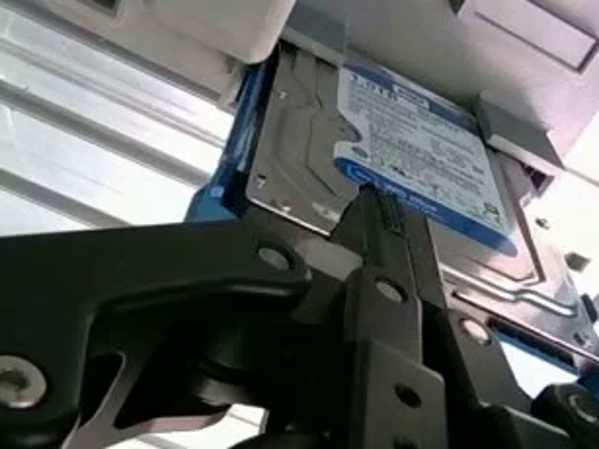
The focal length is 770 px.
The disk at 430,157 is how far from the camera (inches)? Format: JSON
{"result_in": 9.6}
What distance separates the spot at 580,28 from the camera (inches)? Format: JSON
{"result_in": 11.7}
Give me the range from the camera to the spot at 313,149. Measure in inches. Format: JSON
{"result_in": 8.2}
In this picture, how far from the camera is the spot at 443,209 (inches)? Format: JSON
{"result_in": 8.5}
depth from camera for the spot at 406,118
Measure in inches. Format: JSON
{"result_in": 10.5}
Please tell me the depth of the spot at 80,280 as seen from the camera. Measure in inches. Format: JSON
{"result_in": 3.6}
